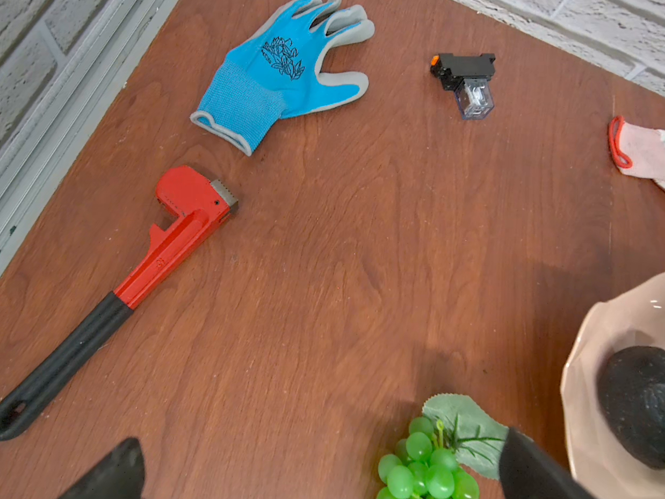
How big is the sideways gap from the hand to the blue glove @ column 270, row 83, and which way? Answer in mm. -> 55 mm left, approximately.
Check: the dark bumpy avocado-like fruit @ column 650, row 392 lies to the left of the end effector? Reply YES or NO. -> NO
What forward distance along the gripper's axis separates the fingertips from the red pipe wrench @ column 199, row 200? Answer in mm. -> 221 mm.
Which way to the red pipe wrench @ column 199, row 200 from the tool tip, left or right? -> Left, judging by the image.
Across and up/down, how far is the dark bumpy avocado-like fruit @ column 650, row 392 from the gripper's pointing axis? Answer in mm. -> Move the gripper 259 mm right and 143 mm down.
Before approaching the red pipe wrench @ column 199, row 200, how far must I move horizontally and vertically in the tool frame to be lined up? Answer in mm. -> In the gripper frame, pointing the fingers straight at the red pipe wrench @ column 199, row 200 calls for a shift of 106 mm left and 20 mm down.
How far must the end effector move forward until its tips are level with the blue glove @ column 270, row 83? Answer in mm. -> Approximately 324 mm.
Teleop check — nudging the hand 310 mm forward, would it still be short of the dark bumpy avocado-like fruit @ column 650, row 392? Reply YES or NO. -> NO
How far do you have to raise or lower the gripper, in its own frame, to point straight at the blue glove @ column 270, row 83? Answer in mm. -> The up/down move of the end effector in its own frame that lines it up with the blue glove @ column 270, row 83 is 56 mm up.
